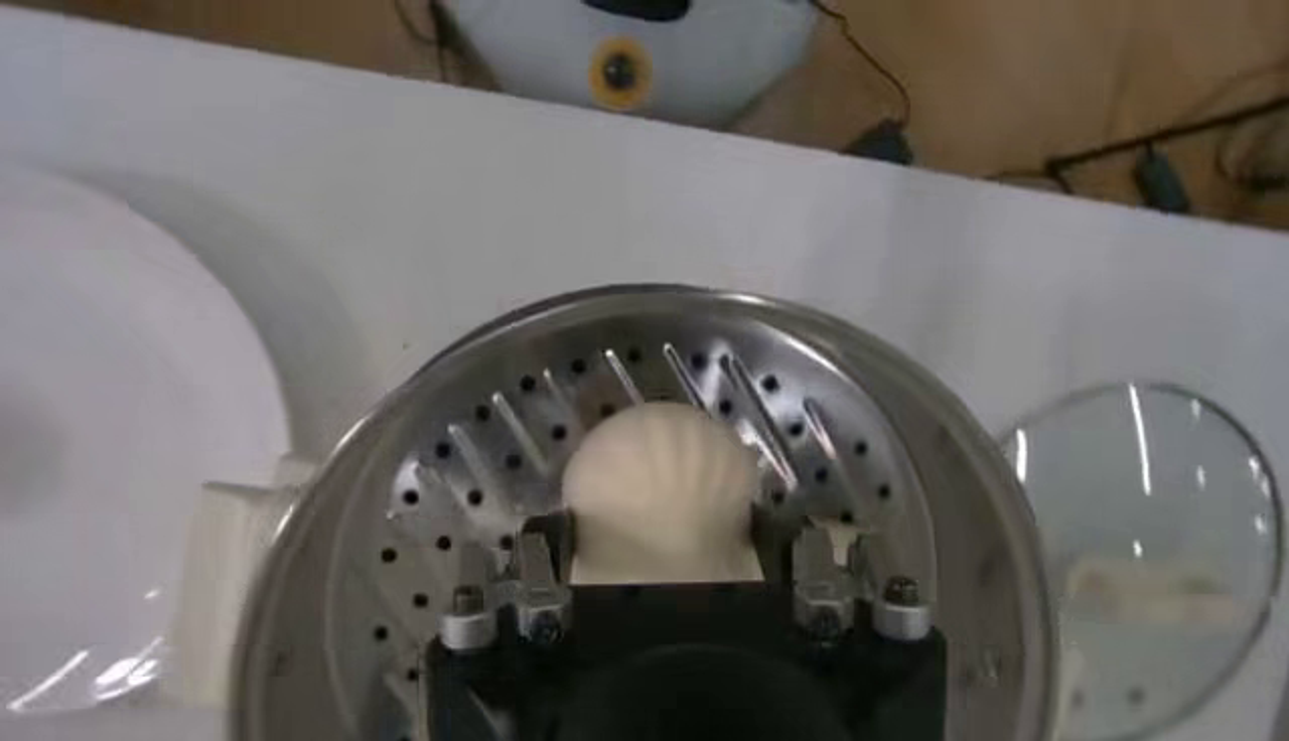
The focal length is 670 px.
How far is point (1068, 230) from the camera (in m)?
0.472
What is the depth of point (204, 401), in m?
0.398
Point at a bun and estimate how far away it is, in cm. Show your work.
Position in the image: (663, 474)
Opposite edges: (562, 494), (758, 490)
Size in the image = sqrt((758 - 562)^2 + (494 - 490)^2) = 196 px
True size: about 7.0 cm
Distance from the camera = focal length * true size / size in the image = 670 * 7.0 / 196 = 23.9 cm
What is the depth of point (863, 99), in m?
1.225
